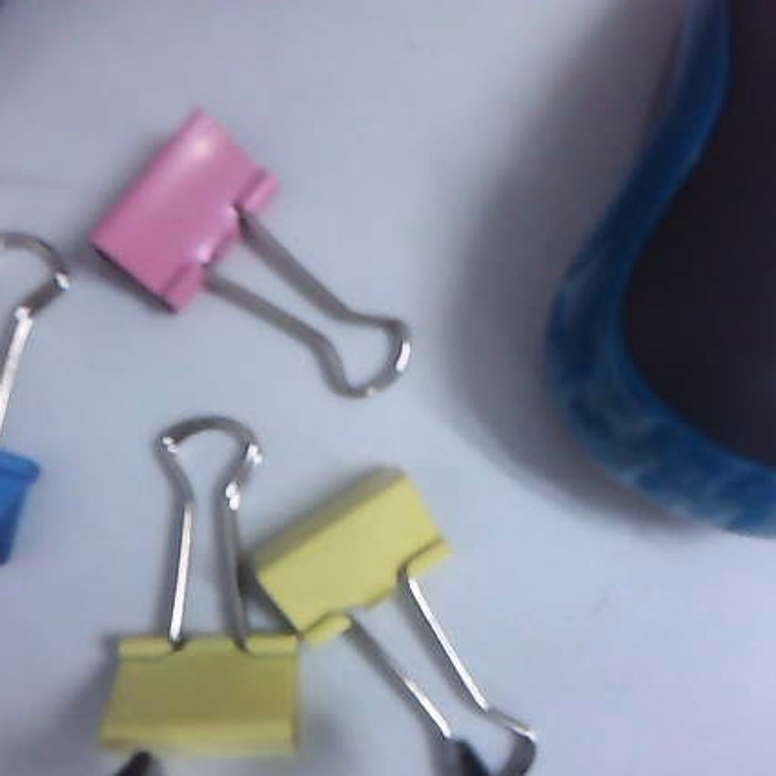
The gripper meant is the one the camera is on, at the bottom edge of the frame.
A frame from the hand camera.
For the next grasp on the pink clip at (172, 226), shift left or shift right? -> left
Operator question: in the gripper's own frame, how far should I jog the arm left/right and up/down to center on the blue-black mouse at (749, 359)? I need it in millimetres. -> right by 52; up by 39
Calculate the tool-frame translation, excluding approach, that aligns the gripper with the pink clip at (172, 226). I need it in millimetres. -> left by 23; up by 47
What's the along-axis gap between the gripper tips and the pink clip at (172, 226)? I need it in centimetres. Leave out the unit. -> 5.8
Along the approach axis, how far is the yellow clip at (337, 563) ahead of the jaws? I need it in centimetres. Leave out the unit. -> 3.1
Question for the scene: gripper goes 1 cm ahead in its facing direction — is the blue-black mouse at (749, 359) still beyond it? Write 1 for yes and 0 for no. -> 1
